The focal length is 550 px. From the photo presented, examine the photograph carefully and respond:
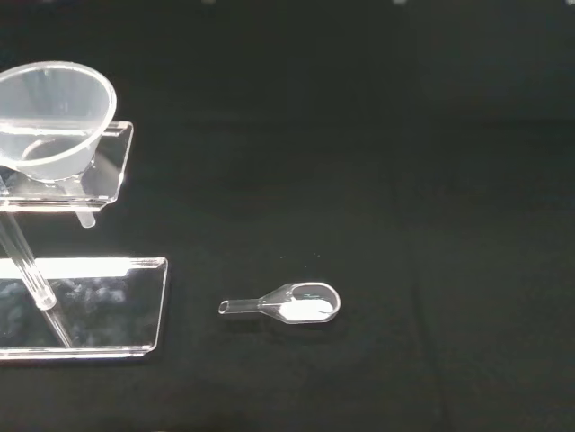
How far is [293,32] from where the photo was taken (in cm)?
79.9

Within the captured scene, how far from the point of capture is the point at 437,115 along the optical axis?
0.684m

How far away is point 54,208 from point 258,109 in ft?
1.250

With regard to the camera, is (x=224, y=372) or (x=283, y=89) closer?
(x=224, y=372)

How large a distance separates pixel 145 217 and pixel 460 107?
41.1 cm

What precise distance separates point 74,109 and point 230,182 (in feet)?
0.829

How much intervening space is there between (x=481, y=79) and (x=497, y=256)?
30.2 cm

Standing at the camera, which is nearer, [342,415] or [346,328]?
[342,415]

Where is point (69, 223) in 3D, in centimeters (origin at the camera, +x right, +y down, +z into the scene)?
(-21.9, 0.7, 54.9)

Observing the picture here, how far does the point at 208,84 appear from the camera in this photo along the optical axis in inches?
27.98

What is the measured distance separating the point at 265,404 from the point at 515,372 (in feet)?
0.686

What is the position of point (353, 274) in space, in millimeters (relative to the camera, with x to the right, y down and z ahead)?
(60, 54, 521)

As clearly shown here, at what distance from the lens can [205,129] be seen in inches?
25.66

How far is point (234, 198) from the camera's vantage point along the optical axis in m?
0.580

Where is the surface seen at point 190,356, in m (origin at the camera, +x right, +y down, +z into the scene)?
(-0.082, 0.116, 0.458)

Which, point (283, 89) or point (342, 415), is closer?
point (342, 415)

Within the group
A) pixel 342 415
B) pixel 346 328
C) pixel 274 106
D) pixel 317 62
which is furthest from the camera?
pixel 317 62

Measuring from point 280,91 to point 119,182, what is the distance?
399 mm

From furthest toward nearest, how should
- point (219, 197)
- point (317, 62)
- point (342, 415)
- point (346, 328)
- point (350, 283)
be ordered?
point (317, 62), point (219, 197), point (350, 283), point (346, 328), point (342, 415)

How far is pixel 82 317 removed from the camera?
0.477m

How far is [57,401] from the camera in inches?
16.93

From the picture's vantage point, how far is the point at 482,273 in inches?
20.75

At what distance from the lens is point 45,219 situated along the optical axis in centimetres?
55.1
